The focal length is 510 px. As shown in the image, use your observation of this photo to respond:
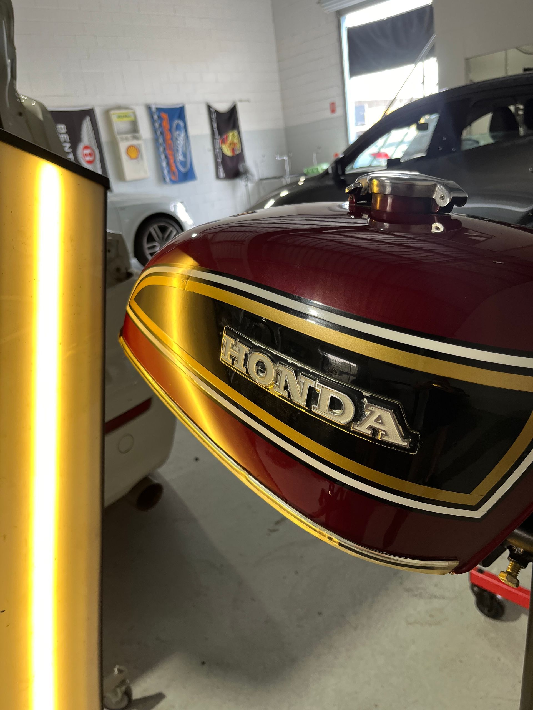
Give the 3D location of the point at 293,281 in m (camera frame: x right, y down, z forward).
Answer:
(0.03, -0.09, 0.59)

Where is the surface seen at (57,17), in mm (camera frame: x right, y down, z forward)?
(-2364, -3822, 5719)

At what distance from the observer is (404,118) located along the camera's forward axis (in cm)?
254

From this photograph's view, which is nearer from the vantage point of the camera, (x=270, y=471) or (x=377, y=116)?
(x=270, y=471)

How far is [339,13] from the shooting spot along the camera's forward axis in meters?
7.12

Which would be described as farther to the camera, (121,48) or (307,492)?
(121,48)

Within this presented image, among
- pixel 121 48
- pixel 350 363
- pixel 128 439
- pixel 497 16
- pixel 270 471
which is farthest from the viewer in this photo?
pixel 121 48

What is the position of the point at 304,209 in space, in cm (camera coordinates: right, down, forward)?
(6, -23, 81)

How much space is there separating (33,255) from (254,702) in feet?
3.24

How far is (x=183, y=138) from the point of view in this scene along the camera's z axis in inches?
272

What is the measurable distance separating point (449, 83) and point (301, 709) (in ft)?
15.0

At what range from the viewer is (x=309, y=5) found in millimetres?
7426

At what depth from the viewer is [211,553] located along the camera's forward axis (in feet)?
4.98

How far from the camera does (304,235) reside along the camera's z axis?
2.12ft

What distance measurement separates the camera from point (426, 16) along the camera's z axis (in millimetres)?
6234

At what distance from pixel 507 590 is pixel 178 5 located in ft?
25.8

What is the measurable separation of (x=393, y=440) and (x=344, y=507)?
108mm

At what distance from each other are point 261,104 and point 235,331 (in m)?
8.30

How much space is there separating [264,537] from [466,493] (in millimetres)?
1146

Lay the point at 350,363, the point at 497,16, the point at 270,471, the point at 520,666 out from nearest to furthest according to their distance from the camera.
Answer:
the point at 350,363
the point at 270,471
the point at 520,666
the point at 497,16

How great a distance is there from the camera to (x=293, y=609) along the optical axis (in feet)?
4.23

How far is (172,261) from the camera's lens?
30.6 inches

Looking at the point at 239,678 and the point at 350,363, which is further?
the point at 239,678
